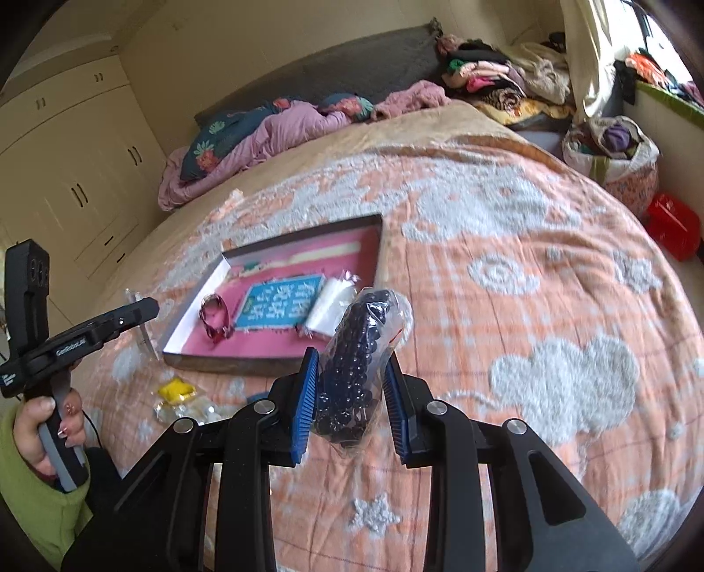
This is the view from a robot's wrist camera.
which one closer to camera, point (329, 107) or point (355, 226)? point (355, 226)
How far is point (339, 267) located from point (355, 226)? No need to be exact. approx. 7 cm
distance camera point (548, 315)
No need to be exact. approx. 20 cm
